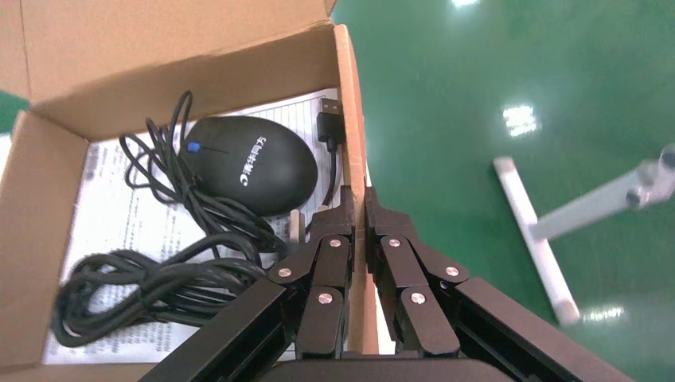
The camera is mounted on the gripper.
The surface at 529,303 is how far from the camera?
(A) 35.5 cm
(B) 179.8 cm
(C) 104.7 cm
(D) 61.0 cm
(C) 104.7 cm

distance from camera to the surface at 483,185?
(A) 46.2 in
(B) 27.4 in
(A) 46.2 in

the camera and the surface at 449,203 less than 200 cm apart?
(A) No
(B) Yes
(B) Yes

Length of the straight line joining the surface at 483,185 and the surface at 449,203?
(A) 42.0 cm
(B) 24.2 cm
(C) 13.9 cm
(C) 13.9 cm

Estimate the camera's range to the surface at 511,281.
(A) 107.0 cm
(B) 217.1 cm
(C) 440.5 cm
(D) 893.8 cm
(A) 107.0 cm

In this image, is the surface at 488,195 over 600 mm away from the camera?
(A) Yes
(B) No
(A) Yes

